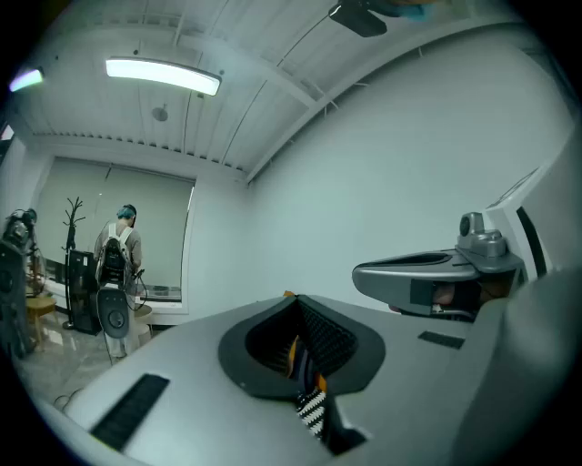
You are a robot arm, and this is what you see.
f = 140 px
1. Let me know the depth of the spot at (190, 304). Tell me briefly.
1.65 m from the camera.
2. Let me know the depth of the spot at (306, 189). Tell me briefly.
1.39 m from the camera.
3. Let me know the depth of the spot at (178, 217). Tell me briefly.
1.87 m from the camera.
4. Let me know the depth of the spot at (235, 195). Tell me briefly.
2.41 m from the camera.
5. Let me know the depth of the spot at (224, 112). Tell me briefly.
1.29 m from the camera.
